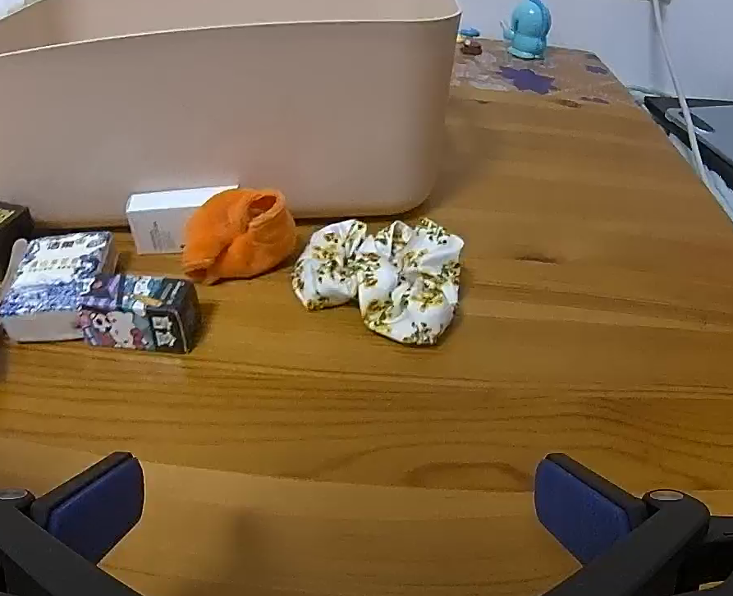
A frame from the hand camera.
Could you figure out which of the blue patterned box @ (56, 283) and the white box @ (162, 222) is farther away? Answer: The white box.
Could you figure out which of the blue figurine @ (528, 29) and the floral scrunchie @ (384, 275) is farther away? Answer: The blue figurine.
Could you figure out which of the surface at (579, 446) and the beige bin @ (212, 103) is farther away? Answer: The beige bin @ (212, 103).
Could you figure out which of the orange cloth @ (236, 234) and the surface at (204, 576) is farther away? Answer: The orange cloth @ (236, 234).
Could you figure out which of the surface at (107, 349) and the surface at (274, 166) is farther away? Answer: The surface at (274, 166).
i need the depth for the surface at (458, 216)
In centimeters, please. A rough figure will do. Don't use digits. Answer: Thirty-four centimetres.
